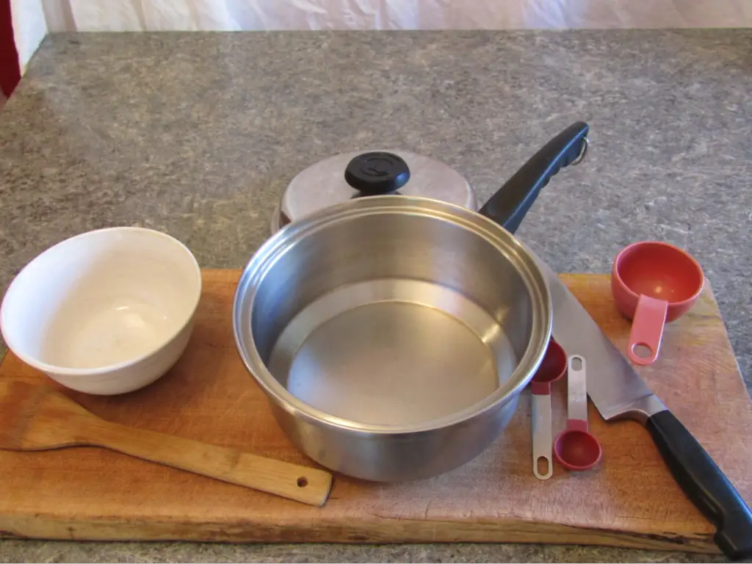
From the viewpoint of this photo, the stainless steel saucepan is 789 mm away.
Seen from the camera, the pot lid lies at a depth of 794 mm.
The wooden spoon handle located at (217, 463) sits 701 mm from the camera.
